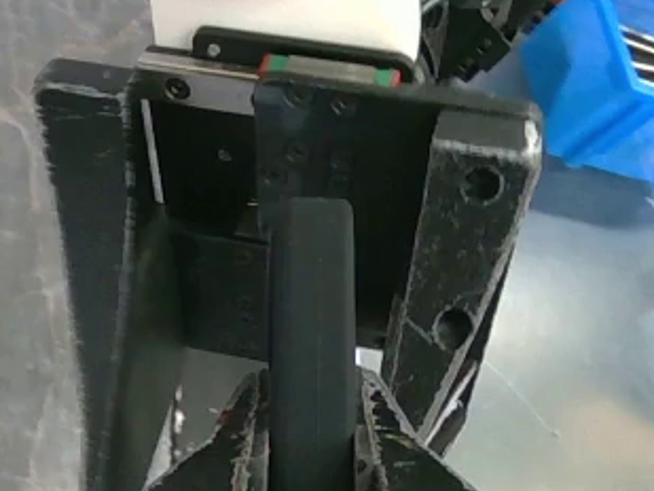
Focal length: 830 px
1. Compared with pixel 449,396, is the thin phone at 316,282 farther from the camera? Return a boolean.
False
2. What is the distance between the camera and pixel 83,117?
About 17.4 centimetres from the camera.
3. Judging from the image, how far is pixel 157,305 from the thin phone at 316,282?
roughly 9.1 centimetres
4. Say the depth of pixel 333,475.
Close to 10.8 centimetres.
